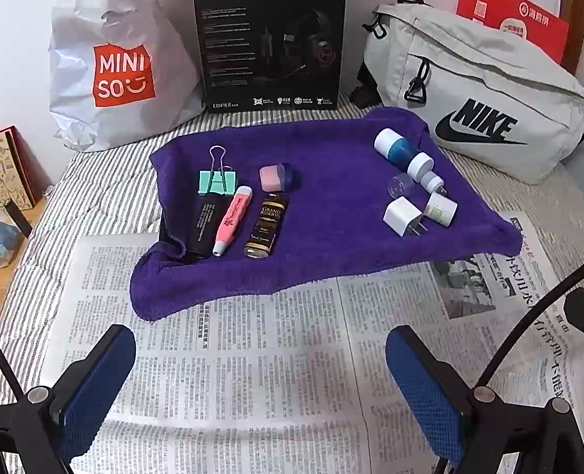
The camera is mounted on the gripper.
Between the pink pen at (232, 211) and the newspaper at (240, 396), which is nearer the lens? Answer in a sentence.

Of the two, the newspaper at (240, 396) and the pink pen at (232, 211), the one nearest the camera is the newspaper.

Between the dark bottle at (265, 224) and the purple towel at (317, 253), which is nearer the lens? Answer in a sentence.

Of the two, the purple towel at (317, 253) and the dark bottle at (265, 224), the one nearest the camera is the purple towel.

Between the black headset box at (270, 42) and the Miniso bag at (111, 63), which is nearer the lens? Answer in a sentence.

Of the two, the Miniso bag at (111, 63) and the black headset box at (270, 42), the one nearest the camera is the Miniso bag.

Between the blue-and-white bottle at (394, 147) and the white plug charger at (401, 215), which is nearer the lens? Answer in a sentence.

Of the two, the white plug charger at (401, 215) and the blue-and-white bottle at (394, 147), the one nearest the camera is the white plug charger.

